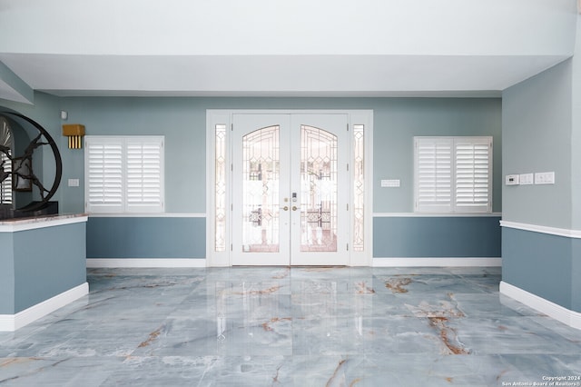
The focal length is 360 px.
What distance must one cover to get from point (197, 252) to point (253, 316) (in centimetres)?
232

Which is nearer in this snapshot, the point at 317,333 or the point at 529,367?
the point at 529,367

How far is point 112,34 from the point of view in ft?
10.4

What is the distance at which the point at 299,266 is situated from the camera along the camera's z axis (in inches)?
212

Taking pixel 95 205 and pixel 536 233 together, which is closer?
pixel 536 233

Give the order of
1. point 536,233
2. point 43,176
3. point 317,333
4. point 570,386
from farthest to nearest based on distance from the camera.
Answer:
1. point 43,176
2. point 536,233
3. point 317,333
4. point 570,386

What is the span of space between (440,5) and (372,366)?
2.86 meters

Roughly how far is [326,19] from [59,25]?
229 cm

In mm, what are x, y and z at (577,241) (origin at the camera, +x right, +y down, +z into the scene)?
(2442, 405, 3100)

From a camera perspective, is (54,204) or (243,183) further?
(243,183)

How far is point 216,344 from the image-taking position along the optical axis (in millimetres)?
2734

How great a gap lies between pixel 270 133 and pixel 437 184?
8.41 feet

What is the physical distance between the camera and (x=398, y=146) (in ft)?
17.7

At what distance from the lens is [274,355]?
255 centimetres

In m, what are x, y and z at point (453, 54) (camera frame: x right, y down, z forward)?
(1.42, -1.21, 3.18)

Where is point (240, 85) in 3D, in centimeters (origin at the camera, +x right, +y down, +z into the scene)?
(-55, -118, 402)

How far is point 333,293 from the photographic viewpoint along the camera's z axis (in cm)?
404

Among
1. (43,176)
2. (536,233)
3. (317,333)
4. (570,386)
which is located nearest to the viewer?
(570,386)

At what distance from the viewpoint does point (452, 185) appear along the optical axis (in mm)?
5371

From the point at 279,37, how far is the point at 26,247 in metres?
2.85

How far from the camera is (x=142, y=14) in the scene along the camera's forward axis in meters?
3.09

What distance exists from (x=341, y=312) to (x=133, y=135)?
153 inches

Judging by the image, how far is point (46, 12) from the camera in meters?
3.11
